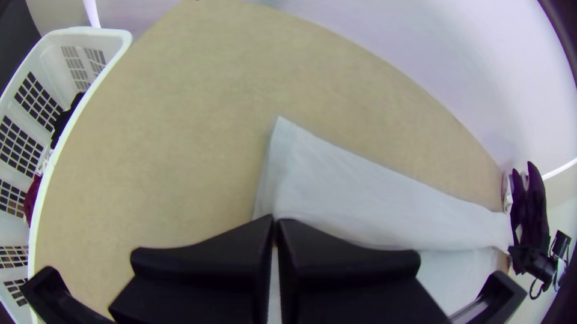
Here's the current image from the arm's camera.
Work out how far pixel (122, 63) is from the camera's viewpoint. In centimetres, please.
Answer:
About 18.9 cm.
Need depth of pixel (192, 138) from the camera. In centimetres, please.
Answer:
About 18.2 cm.
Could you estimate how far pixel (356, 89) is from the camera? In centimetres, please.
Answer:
About 25.0 cm.
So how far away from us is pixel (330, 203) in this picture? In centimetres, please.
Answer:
About 18.9 cm.
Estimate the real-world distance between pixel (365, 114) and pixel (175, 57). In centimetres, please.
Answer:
About 24.6 cm.
